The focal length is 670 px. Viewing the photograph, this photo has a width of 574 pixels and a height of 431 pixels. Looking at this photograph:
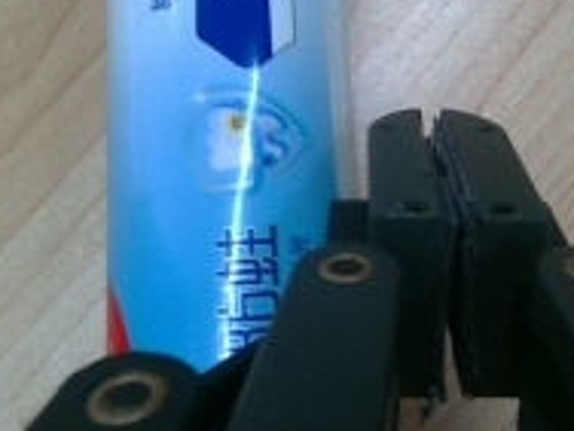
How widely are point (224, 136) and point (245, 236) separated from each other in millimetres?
15

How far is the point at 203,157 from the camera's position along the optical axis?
3.97 inches

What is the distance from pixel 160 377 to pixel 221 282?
3.4 cm

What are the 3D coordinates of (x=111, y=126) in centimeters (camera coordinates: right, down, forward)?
(-2.7, -1.4, 11.0)

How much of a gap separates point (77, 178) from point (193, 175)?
3.8 cm

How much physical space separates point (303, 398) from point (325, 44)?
65 millimetres

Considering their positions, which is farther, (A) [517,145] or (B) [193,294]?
(A) [517,145]

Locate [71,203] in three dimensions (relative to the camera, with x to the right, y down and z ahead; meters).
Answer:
(-0.039, -0.002, 0.129)

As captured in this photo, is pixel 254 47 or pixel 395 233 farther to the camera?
pixel 254 47

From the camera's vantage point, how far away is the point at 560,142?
12.4 centimetres

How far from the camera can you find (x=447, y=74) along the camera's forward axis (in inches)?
5.07

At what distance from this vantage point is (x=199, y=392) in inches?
2.50

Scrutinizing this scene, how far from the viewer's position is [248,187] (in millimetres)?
100

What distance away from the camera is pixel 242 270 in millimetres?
99

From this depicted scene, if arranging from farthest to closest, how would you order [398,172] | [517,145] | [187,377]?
1. [517,145]
2. [398,172]
3. [187,377]

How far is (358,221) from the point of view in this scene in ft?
0.300

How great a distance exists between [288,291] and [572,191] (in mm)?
74

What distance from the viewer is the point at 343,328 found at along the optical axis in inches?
2.62

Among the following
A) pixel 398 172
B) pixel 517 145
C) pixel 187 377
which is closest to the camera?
pixel 187 377

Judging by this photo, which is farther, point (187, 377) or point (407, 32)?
point (407, 32)

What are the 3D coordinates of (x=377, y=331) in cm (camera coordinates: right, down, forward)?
(0.9, 1.1, 6.6)

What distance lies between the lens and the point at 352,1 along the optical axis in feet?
0.440

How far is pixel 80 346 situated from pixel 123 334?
23 millimetres
